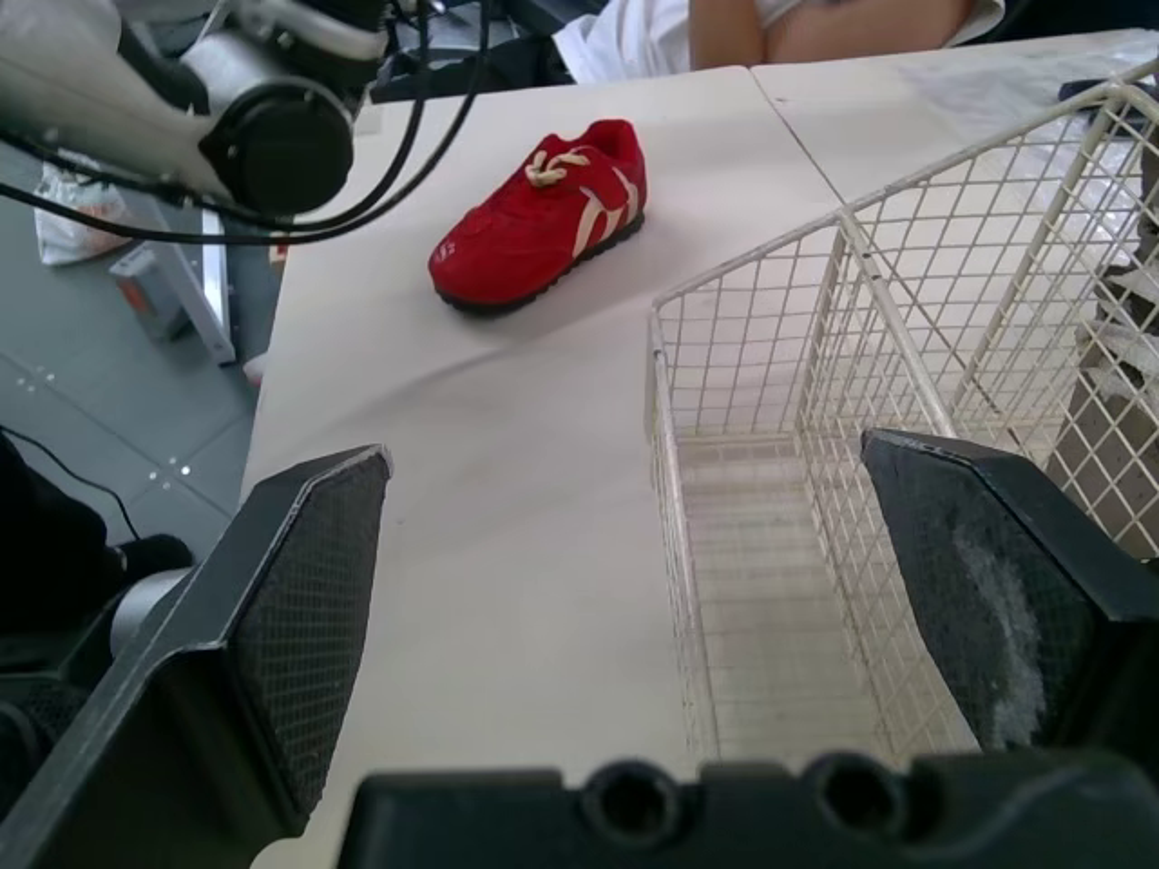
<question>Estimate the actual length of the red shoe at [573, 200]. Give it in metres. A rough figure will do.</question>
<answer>0.15 m.</answer>
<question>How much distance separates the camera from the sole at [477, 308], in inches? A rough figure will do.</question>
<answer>17 in.</answer>
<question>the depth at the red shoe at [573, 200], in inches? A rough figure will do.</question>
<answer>16 in.</answer>
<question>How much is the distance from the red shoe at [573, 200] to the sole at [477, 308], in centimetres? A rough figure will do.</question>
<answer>9 cm.</answer>
